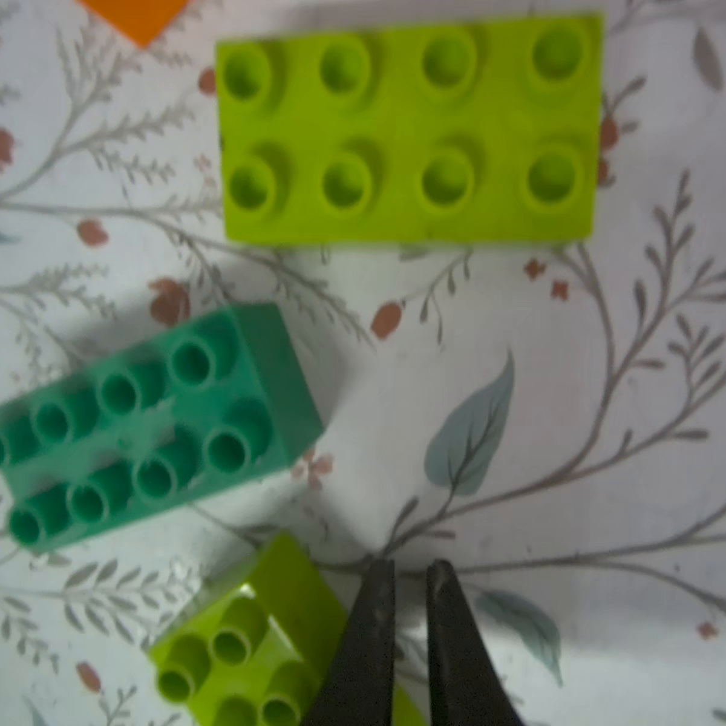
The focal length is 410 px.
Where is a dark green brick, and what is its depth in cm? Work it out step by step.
Location: (150, 428)
Edges: (5, 482), (302, 368)
Size in the image = √((302 − 5)² + (482 − 368)²) = 318 px
True size ≈ 6.6 cm
Depth = focal length × true size ÷ size in the image = 410 × 6.6 ÷ 318 = 8.5 cm
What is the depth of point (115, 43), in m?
0.091
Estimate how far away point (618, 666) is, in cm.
9.5
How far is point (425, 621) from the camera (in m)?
0.099
